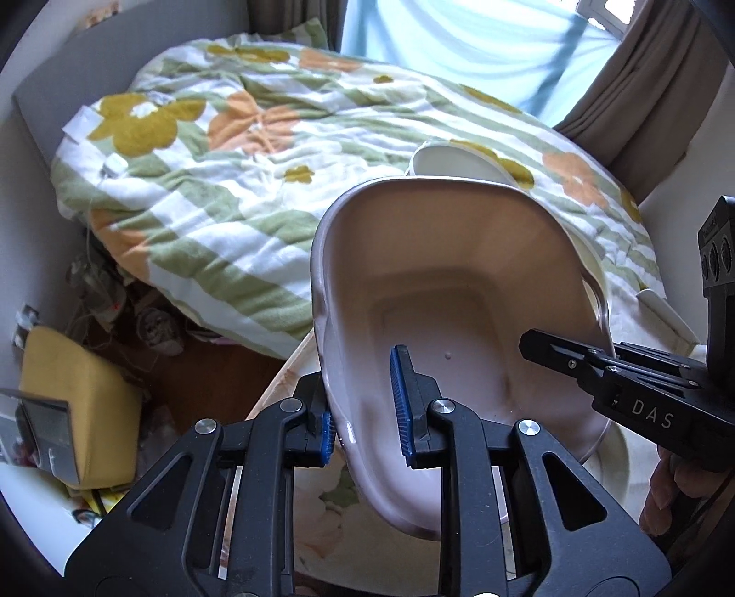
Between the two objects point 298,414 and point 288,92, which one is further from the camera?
point 288,92

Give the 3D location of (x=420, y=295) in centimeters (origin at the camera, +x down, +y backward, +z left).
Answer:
(0.8, -16.6, -3.1)

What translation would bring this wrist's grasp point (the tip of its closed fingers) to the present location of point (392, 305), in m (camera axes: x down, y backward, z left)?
(-0.022, -0.029, -0.014)

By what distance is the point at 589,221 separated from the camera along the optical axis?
618 millimetres

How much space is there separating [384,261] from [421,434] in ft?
0.316

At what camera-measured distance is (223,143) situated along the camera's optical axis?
53.3 cm

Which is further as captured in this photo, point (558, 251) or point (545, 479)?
point (558, 251)

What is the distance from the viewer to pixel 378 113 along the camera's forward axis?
0.660m

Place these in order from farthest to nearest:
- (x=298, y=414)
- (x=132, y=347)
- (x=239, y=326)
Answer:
(x=132, y=347) → (x=239, y=326) → (x=298, y=414)

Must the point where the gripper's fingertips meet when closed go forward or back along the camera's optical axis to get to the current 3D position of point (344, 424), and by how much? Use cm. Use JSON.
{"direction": "back", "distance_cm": 5.3}

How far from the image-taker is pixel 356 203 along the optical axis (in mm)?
120

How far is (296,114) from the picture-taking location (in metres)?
0.613

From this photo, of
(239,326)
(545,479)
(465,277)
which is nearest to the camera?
(545,479)

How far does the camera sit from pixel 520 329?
161 millimetres

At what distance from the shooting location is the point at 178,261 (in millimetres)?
406

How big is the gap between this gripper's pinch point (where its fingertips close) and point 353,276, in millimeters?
41

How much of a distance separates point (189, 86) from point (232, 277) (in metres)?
0.569

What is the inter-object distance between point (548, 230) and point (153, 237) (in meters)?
0.562

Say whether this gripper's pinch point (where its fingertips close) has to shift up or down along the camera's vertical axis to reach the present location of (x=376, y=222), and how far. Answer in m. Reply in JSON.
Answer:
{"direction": "up", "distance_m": 0.063}

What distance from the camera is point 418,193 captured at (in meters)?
0.124

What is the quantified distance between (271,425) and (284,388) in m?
0.098

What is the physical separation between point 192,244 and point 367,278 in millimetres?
400

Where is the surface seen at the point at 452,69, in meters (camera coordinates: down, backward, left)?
(-0.941, -0.948, -0.372)

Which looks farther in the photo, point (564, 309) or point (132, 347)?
point (132, 347)

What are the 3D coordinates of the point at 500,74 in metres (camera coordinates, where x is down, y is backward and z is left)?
(-0.924, -0.901, -0.588)

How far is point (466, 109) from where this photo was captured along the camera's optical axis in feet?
2.445

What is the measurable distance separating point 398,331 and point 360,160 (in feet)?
1.633
